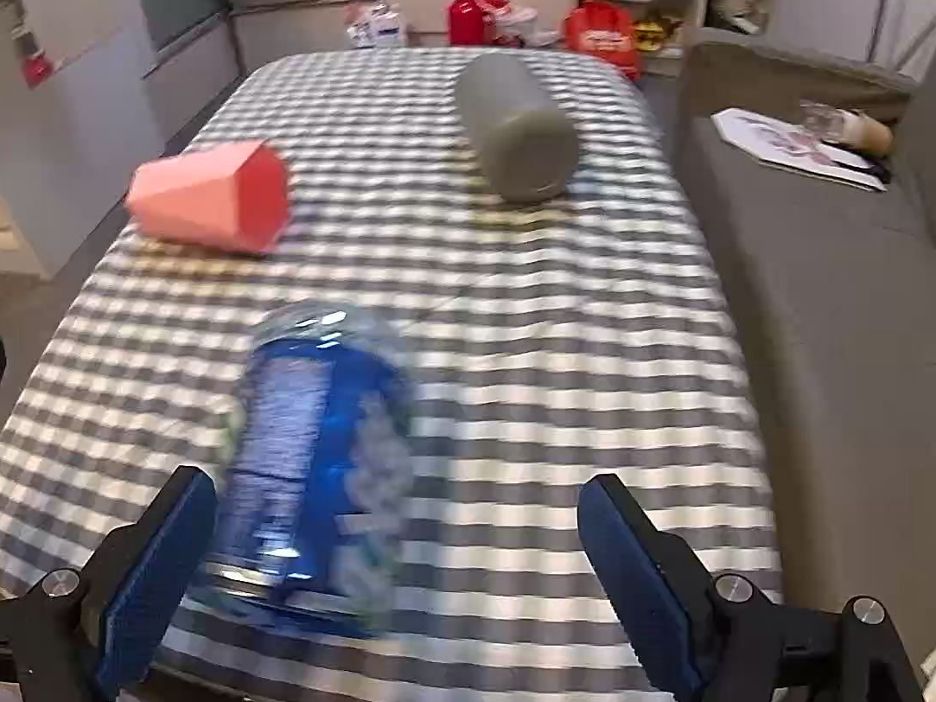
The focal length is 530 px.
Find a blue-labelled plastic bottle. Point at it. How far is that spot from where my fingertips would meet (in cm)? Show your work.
Where the fingertips would meet: at (403, 478), depth ≈ 12.9 cm
Blue-labelled plastic bottle: at (313, 458), depth ≈ 15.6 cm
Forward = object depth - fingertip depth = 15.6 - 12.9 = 2.7 cm
Right of the fingertips ≈ -2.7 cm
Down from the fingertips ≈ 0.2 cm
Straight-line distance = √(forward² + right² + down²) = √(2.7² + (-2.7)² + 0.2²) = 3.8 cm
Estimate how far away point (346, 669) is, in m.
0.167
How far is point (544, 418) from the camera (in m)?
0.230
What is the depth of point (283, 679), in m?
0.165
